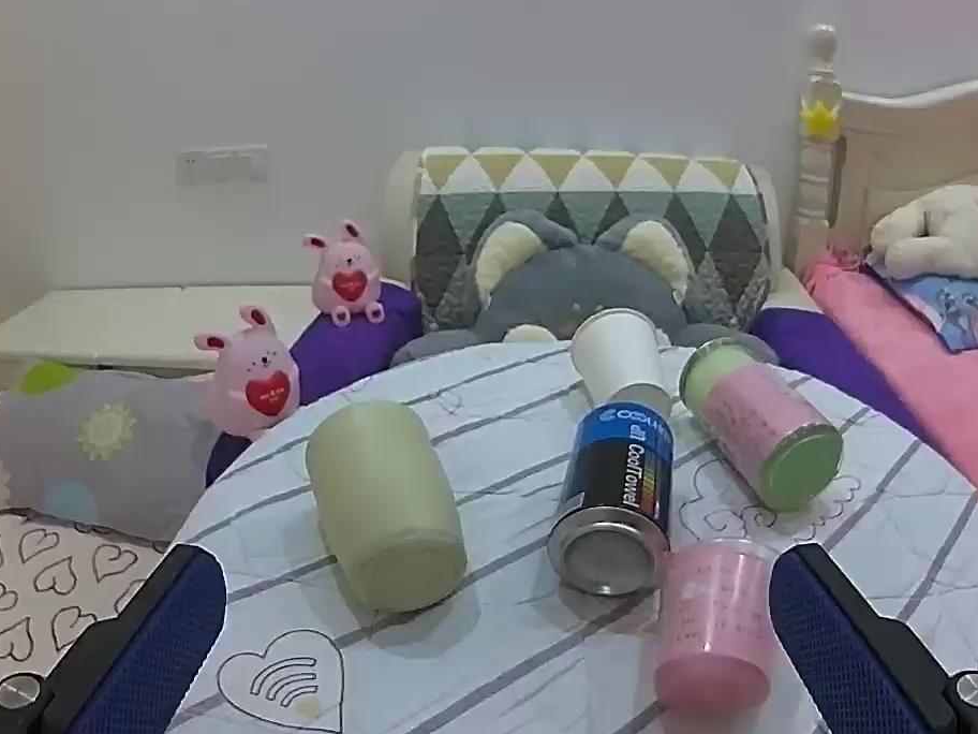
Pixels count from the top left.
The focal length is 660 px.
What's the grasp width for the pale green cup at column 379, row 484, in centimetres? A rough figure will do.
My estimate is 7 centimetres.

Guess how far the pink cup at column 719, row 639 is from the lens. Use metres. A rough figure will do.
Looks like 0.25 metres.

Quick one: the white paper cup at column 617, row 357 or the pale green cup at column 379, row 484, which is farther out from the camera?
The white paper cup is further.

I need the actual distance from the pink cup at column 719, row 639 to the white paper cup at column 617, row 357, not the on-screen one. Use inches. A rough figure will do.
Somewhere around 11 inches.

